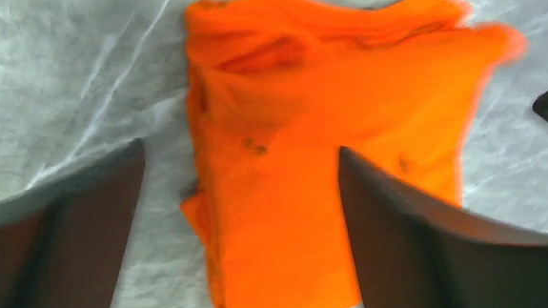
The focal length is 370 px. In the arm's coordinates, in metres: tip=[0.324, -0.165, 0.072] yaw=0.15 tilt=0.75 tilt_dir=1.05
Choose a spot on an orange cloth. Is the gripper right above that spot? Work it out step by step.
Orange cloth: at (297, 77)
Spot straight below the gripper: (193, 115)
Error right in the image ≈ 0.057 m
Error up in the image ≈ 0.016 m
Image right, in the arm's axes = (cos(yaw), sin(yaw)) = (cos(0.15), sin(0.15)) = (0.989, 0.149)
Image up, in the arm's axes = (-sin(yaw), cos(yaw)) = (-0.149, 0.989)
Move = error right × image right + error up × image up = 0.057 × (0.989, 0.149) + 0.016 × (-0.149, 0.989) = (0.054, 0.024) m
Target = tip + move = (0.324, -0.165) + (0.054, 0.024) = (0.378, -0.141) m
Length of the move = √(0.054² + 0.024²) = 0.059 m
Lined up (within 0.02 m)? 0.059 ≥ 0.02, so no
